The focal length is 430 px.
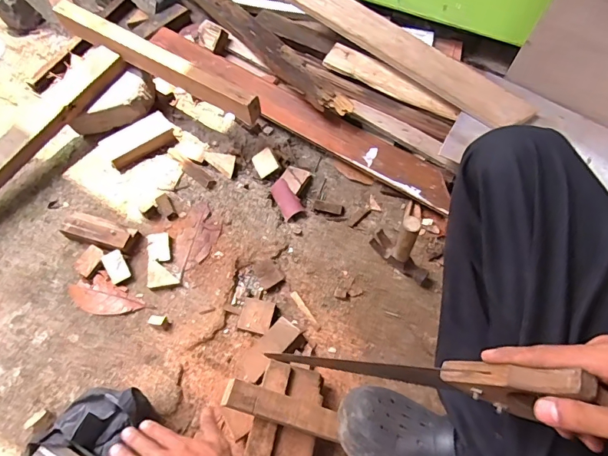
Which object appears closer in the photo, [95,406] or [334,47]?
[95,406]

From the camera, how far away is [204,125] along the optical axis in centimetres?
104.2

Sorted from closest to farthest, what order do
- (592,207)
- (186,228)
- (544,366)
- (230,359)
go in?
(544,366) < (592,207) < (230,359) < (186,228)

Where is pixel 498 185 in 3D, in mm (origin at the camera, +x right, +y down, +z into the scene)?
(184, -40, 407)

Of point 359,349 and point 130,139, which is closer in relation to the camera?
point 359,349

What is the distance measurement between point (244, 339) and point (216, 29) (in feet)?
2.467

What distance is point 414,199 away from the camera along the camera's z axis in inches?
35.56

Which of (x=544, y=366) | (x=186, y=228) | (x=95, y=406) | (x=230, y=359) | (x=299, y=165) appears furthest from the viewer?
(x=299, y=165)

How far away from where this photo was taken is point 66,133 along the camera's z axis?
39.53 inches

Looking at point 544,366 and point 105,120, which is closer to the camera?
point 544,366

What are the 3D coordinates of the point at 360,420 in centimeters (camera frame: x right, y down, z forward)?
(7.7, 26.2, 58.5)

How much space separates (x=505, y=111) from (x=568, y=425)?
0.783m

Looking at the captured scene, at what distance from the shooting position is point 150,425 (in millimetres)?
566

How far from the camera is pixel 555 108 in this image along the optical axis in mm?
964

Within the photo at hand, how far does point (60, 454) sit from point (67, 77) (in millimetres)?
880

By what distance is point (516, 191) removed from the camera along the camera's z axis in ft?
1.305

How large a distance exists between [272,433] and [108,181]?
0.637 metres

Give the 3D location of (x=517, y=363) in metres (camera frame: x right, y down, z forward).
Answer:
(0.168, 0.106, 0.337)

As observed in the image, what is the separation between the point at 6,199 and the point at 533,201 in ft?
3.329

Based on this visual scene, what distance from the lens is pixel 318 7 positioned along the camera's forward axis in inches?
40.00

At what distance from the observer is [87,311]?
81.4cm

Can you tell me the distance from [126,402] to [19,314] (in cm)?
32.0

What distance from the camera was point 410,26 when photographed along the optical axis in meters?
1.101
